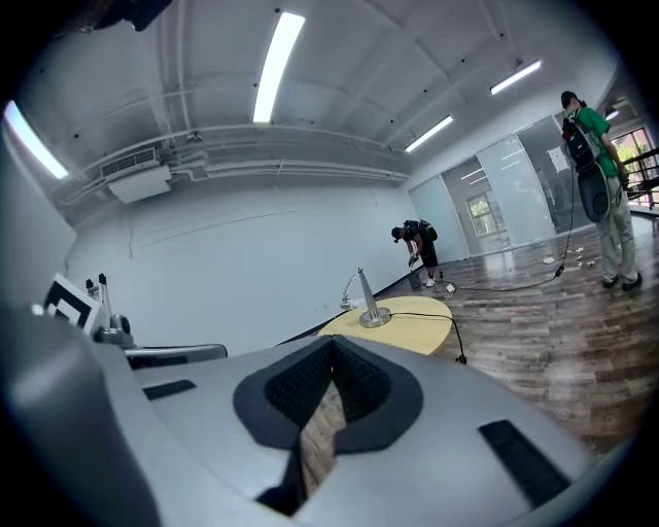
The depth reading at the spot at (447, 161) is 3.09 m.
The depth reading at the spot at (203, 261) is 1.97 m.
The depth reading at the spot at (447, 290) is 2.18 m.
